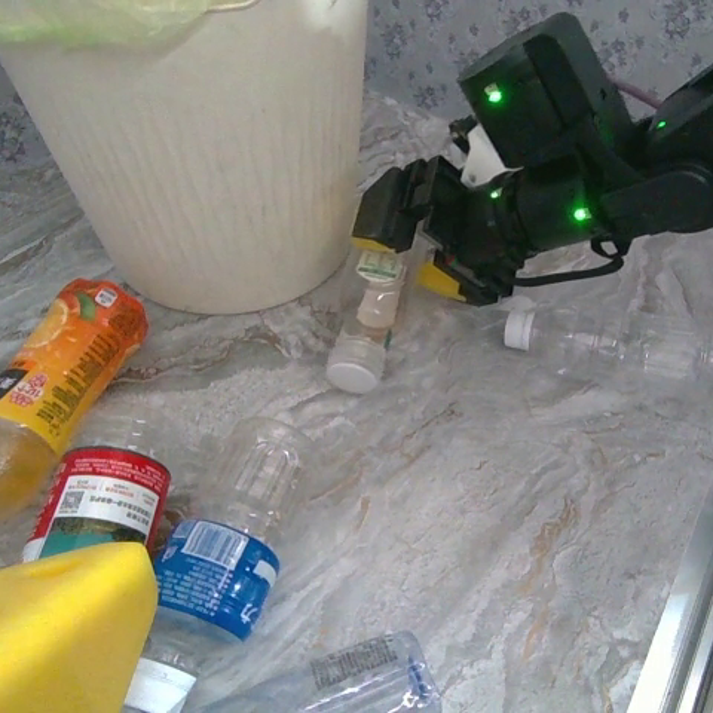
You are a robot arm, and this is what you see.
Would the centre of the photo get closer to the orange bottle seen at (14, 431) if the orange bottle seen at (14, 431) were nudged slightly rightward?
yes
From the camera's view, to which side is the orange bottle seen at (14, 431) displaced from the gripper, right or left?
left
